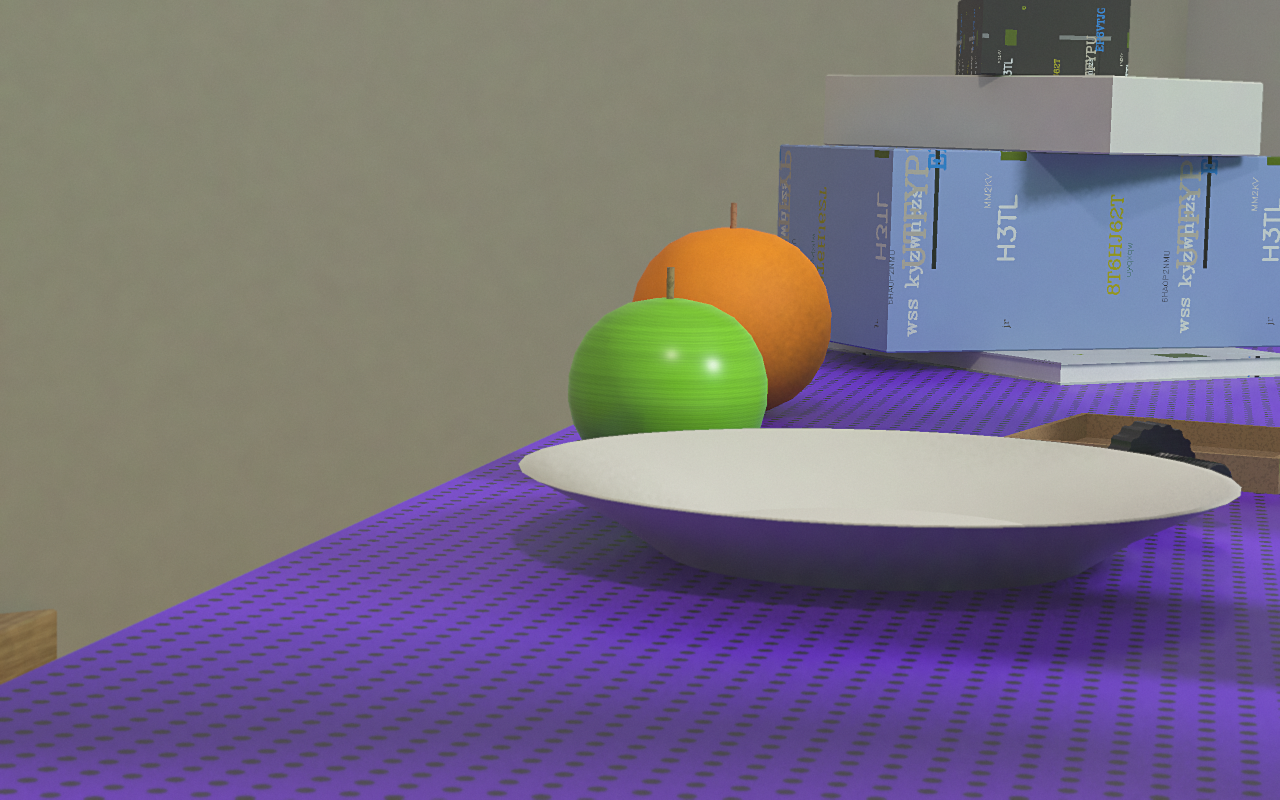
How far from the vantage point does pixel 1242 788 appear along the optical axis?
0.465 metres

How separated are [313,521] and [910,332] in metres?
3.007

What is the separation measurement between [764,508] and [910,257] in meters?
0.479

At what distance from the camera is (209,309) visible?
4010 mm

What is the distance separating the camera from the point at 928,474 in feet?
2.567

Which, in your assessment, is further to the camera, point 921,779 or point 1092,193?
point 1092,193

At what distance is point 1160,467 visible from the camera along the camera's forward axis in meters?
0.745

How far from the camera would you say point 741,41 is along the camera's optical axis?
14.910ft

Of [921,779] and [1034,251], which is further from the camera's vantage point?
[1034,251]

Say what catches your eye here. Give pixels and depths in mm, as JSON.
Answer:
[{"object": "box", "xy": [1043, 37], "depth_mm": 1244}]

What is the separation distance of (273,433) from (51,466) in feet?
1.217

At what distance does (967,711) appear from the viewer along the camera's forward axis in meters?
0.521

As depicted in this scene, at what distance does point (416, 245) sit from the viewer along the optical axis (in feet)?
13.812

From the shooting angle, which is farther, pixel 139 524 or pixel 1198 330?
pixel 139 524

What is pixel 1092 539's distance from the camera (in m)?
0.640

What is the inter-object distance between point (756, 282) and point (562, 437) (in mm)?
107

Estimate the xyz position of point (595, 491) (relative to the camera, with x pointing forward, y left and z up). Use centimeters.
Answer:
(72.1, 1.2, -2.5)

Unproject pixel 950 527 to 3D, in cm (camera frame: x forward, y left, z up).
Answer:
(61.4, -7.4, -3.0)
